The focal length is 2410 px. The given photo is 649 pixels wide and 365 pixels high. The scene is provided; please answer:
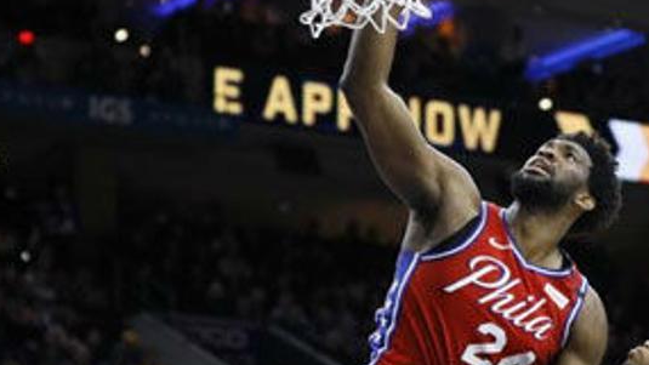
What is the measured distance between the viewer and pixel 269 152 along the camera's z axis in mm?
28319

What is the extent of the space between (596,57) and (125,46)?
891cm

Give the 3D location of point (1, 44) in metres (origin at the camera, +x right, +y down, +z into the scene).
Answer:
(-3.21, -1.38, 24.29)

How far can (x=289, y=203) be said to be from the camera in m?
31.1

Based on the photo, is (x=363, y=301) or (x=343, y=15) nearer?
(x=343, y=15)

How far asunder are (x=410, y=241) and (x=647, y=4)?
23.9 meters

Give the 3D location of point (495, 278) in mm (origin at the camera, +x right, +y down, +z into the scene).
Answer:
(455, 255, 6414)

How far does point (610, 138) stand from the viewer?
2549 cm

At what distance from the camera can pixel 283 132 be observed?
27.1 meters

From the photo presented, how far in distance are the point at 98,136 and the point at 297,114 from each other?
3773mm

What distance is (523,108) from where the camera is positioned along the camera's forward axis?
2549cm

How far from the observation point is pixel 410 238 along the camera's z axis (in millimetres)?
6502

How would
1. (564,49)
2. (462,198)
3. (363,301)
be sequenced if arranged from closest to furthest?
(462,198) → (363,301) → (564,49)

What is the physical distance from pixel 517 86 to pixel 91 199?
4924 millimetres

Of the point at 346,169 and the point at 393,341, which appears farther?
the point at 346,169

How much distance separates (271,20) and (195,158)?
1.85 m

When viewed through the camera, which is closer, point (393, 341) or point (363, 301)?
point (393, 341)

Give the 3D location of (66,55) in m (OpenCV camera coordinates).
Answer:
(-2.64, -1.31, 24.94)

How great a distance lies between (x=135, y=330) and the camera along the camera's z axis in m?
23.8

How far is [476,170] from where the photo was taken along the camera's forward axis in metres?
27.8

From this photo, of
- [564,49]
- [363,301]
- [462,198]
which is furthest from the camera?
[564,49]

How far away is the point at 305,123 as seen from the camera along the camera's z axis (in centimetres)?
2426

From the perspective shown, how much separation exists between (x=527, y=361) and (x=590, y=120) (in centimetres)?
1943
